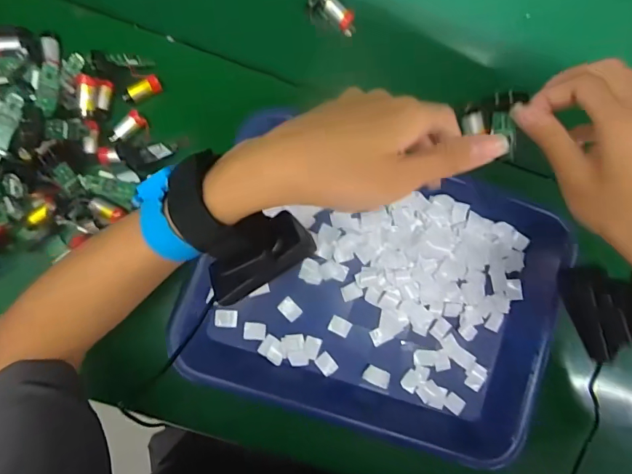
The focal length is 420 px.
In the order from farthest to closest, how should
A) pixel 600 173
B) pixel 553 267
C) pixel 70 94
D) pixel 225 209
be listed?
pixel 553 267 > pixel 70 94 > pixel 600 173 > pixel 225 209

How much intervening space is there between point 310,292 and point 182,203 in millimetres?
201

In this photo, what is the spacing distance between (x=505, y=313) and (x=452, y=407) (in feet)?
0.350

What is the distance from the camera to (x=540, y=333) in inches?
16.06

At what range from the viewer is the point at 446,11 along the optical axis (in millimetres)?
619

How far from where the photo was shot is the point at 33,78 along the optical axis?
1.088 ft

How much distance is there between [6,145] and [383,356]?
0.378 meters

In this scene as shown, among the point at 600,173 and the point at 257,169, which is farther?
the point at 600,173

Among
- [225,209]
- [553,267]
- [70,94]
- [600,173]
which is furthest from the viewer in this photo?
[553,267]

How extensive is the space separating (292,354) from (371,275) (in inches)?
4.18

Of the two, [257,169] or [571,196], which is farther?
[571,196]

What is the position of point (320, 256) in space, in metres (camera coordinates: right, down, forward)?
(0.004, 0.019, 0.405)

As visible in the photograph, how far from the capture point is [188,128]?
425 millimetres

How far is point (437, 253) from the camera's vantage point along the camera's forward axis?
413 mm

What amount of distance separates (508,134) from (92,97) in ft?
1.149

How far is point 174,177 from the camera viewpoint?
0.235 meters

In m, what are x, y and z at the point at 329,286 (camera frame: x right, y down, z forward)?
(0.013, 0.048, 0.408)

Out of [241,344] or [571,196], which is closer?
[571,196]

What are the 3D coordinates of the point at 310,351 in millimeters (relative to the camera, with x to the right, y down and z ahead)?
(-5, 109, 404)

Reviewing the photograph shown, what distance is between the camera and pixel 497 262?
1.417 ft

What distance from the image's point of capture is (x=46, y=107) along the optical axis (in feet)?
1.108

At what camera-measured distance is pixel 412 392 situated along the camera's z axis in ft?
1.364

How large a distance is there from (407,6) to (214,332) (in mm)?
565
